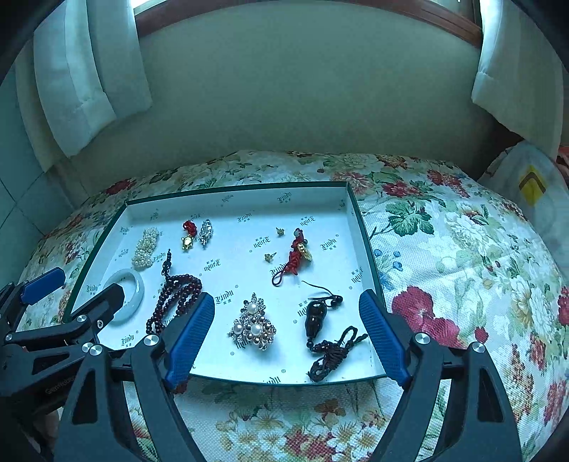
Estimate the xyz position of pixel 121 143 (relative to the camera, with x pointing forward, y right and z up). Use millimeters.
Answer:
(410, -433, 248)

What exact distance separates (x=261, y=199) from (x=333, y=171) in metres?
0.16

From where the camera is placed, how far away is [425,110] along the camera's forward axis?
0.38 metres

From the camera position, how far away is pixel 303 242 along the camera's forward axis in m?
0.22

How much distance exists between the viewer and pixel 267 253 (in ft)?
0.74

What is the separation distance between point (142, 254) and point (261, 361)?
0.610ft

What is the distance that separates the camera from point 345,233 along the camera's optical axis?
238 millimetres

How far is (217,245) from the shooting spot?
0.24 meters

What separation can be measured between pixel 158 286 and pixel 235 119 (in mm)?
376

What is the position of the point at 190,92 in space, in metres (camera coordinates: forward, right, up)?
(0.358, -0.207, 0.313)

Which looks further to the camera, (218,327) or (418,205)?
(418,205)

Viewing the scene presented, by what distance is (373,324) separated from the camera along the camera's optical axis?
98mm

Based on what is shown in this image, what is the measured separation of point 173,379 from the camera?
0.198 feet

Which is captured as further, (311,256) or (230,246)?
(230,246)

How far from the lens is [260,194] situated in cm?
26.2

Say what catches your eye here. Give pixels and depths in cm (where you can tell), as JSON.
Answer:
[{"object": "dark braided cord", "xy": [316, 318]}, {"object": "gold turtle", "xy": [188, 234], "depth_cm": 25.0}, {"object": "silver crystal hair clip", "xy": [206, 231], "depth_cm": 24.9}]

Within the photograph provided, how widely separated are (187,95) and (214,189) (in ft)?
0.97

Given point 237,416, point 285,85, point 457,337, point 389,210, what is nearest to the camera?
point 237,416
